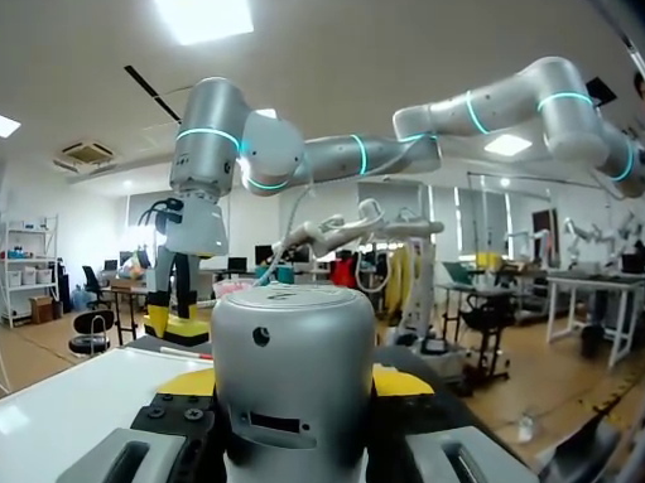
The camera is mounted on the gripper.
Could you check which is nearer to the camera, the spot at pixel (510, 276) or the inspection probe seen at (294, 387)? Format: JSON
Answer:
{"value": "inspection probe seen at (294, 387)"}
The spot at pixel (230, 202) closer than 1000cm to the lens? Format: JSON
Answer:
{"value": true}
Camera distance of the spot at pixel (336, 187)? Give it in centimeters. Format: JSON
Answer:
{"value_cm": 519.7}
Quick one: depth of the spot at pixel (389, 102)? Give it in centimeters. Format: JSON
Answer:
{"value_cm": 263.4}
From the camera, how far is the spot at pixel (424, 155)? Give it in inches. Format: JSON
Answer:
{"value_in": 22.1}
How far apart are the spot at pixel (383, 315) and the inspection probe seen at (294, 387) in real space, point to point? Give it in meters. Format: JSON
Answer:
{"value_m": 4.262}
